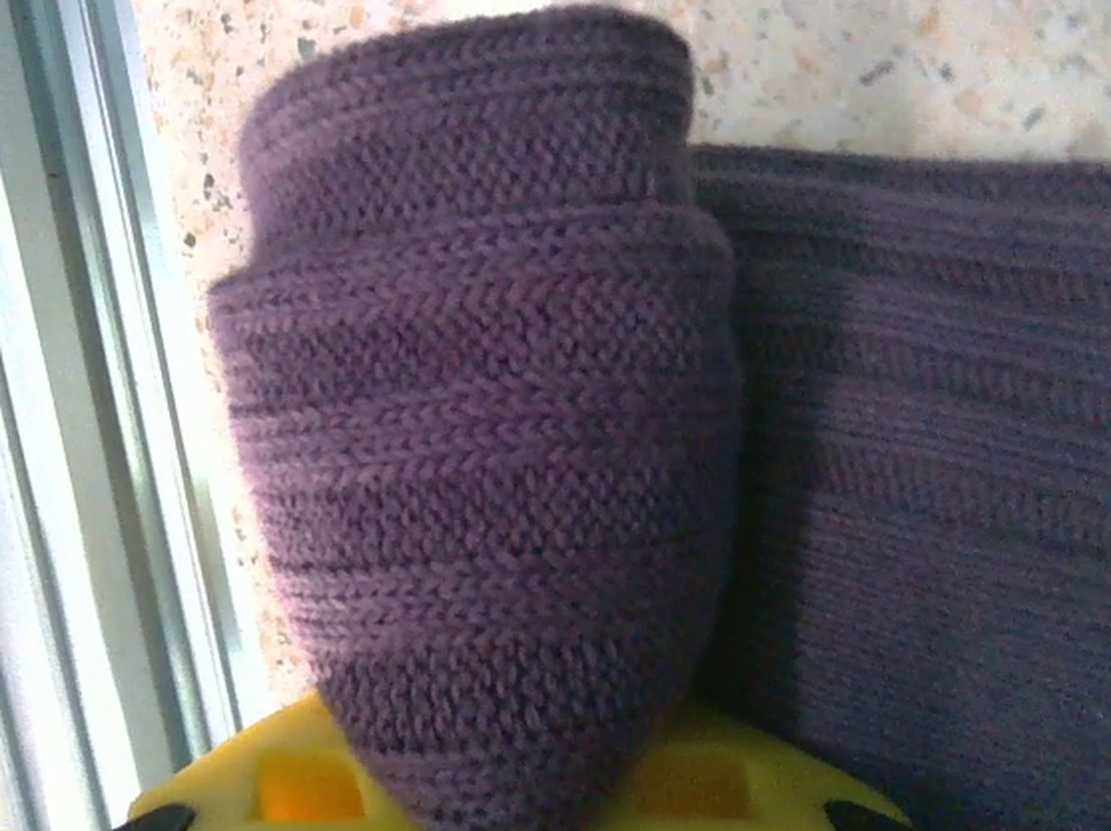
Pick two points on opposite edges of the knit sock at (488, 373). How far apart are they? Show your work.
Actual size ≈ 6.0 cm
Endpoints: (416, 33), (584, 824)
Apparent size = √((584 − 416)² + (824 − 33)²) = 809 px
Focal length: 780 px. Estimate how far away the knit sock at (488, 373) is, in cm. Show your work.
Distance from the camera = focal length × actual size / apparent size = 780 × 6.0 / 809 = 5.8 cm
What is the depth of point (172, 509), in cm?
15.9
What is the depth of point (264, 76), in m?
0.117
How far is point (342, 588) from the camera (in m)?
0.057
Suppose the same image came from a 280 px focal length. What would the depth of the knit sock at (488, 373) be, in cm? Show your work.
Distance from the camera = focal length × actual size / apparent size = 280 × 6.0 / 809 = 2.1 cm
